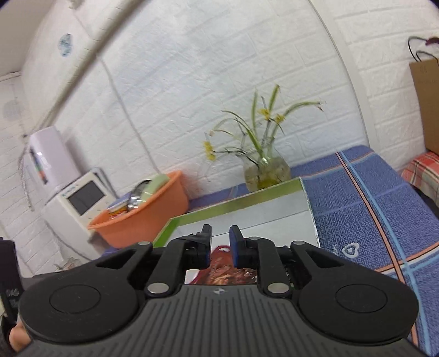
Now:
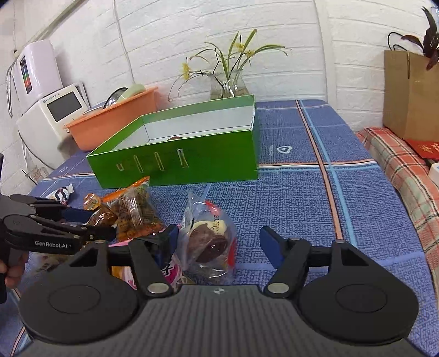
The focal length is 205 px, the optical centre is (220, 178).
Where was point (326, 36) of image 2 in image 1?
[351, 68]
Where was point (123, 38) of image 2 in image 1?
[130, 118]
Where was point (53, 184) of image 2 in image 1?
hidden
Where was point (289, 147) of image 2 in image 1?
[356, 246]
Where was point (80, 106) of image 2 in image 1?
[103, 195]
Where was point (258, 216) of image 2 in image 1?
out of view
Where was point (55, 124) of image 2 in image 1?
[80, 219]
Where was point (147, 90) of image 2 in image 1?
[171, 179]
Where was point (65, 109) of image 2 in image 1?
[88, 200]
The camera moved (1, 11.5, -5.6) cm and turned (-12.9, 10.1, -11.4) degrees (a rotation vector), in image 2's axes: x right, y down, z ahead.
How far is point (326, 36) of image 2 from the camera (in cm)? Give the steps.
In image 1: (351, 68)
Lens distortion: too large to triangulate
Depth by eye ≈ 42.4 cm
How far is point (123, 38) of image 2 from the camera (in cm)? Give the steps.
In image 1: (130, 118)
Lens distortion: too large to triangulate
Depth by eye ≈ 56.4 cm
